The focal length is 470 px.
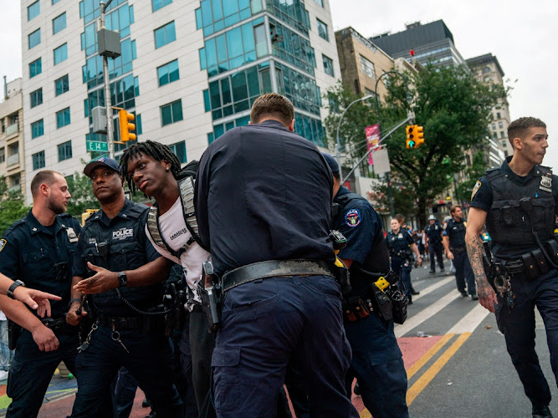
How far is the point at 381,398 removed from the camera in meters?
2.73

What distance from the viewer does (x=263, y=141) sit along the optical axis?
2.02 meters

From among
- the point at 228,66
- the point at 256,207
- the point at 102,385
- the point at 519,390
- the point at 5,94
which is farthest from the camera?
the point at 5,94

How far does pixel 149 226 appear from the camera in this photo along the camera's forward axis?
3077 mm

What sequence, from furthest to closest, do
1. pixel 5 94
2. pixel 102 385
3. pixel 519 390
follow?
1. pixel 5 94
2. pixel 519 390
3. pixel 102 385

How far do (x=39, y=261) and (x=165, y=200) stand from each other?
1.35 m

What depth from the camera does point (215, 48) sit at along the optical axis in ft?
95.6

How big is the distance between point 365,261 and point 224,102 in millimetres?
26705

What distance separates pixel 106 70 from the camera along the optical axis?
14129 millimetres

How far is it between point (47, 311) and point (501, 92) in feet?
115

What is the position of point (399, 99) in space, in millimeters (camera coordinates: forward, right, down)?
(34656, 8911, -8132)

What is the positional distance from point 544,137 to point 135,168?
3017mm

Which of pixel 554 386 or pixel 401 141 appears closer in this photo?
pixel 554 386

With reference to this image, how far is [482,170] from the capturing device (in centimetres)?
3978

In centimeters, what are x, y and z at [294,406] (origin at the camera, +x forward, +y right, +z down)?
(349, 11, 146)

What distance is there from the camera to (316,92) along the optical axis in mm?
31945

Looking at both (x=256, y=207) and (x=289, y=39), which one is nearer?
(x=256, y=207)

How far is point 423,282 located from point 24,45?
40.6m

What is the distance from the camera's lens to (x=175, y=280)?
3.80 m

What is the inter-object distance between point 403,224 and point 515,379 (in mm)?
7252

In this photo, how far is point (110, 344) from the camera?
3.24 m

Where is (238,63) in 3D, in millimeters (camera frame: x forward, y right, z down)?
(28228, -2390, -8712)

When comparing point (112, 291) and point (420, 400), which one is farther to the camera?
point (420, 400)
